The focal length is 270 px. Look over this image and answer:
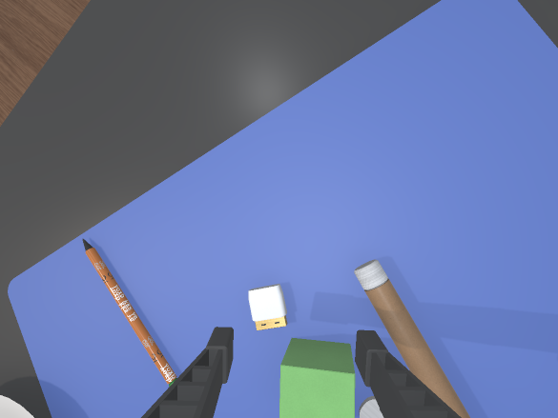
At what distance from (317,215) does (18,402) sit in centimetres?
28.5

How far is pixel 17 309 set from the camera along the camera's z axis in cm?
22.5

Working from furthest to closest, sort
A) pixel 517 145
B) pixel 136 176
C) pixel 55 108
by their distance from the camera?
pixel 55 108 → pixel 136 176 → pixel 517 145

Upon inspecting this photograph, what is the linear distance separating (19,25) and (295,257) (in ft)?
6.71

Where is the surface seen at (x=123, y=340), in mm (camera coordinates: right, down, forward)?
(-117, 99, 204)

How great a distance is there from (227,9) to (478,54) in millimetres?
179

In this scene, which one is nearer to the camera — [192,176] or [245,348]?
[245,348]

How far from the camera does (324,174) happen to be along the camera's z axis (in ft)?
0.61

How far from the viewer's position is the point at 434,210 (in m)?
0.17

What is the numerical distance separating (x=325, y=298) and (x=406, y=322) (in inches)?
1.92

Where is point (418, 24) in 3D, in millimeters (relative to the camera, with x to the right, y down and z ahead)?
(92, -121, 184)

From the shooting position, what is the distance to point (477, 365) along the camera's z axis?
15.8cm

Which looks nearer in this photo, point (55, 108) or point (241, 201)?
point (241, 201)

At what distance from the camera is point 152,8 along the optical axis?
0.754ft

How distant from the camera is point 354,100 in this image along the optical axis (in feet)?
0.61

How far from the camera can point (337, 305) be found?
0.18 metres

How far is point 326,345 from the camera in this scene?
6.66 inches
